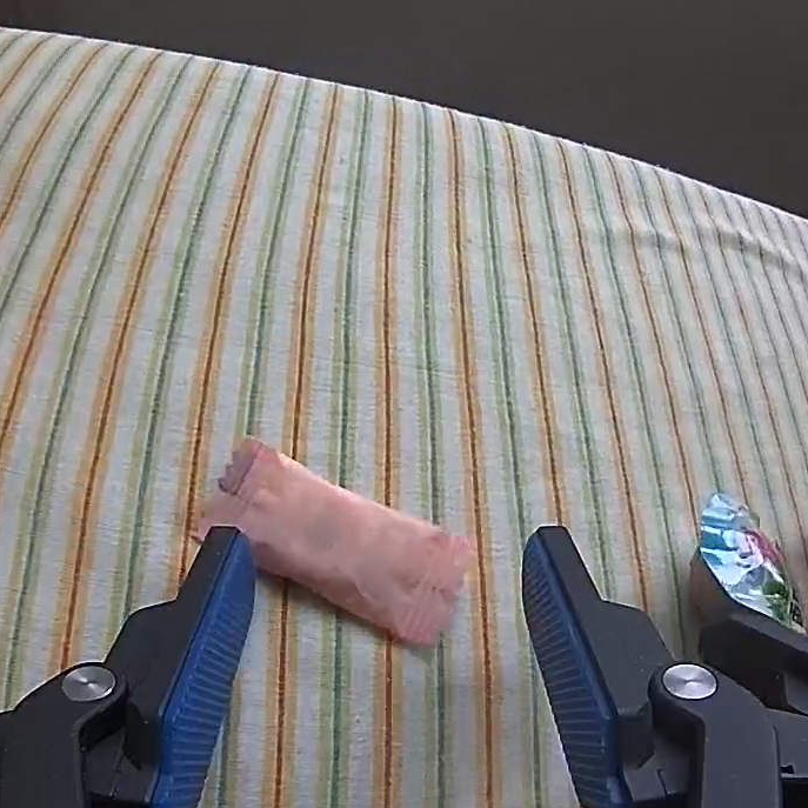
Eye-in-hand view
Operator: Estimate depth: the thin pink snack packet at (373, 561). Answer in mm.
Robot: 127
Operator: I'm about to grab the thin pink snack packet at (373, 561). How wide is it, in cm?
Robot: 1.9
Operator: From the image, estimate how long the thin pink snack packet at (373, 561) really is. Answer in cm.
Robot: 4.8
